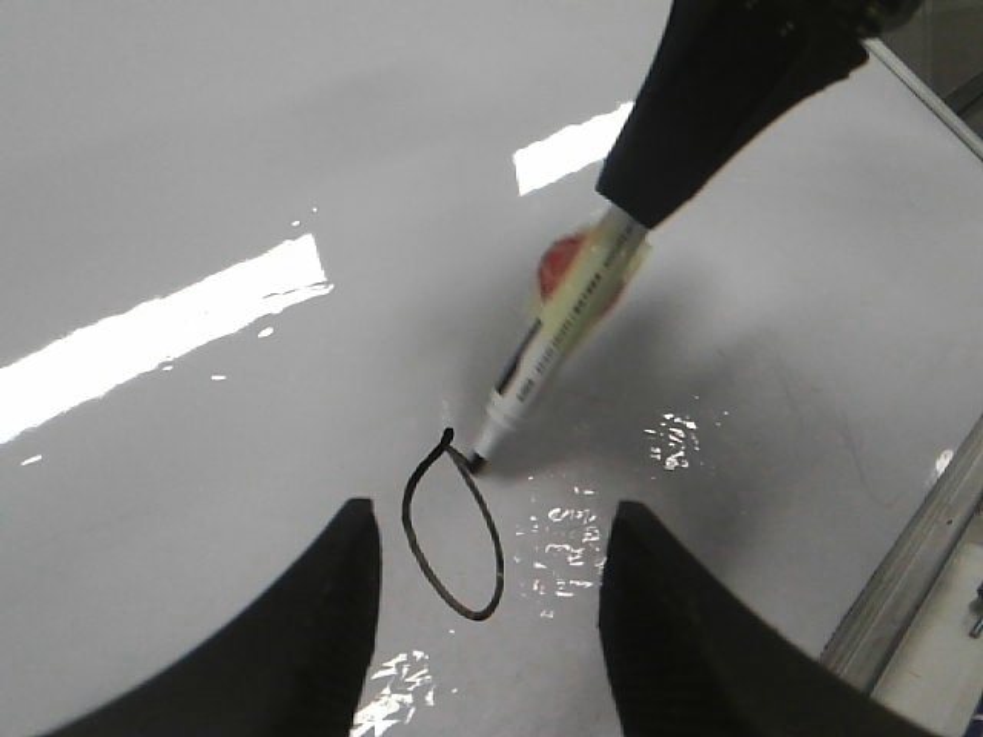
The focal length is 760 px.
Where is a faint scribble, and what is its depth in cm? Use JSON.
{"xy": [564, 536], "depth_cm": 26.7}
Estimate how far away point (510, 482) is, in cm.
26.9
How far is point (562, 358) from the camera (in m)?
0.253
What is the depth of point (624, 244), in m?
0.235
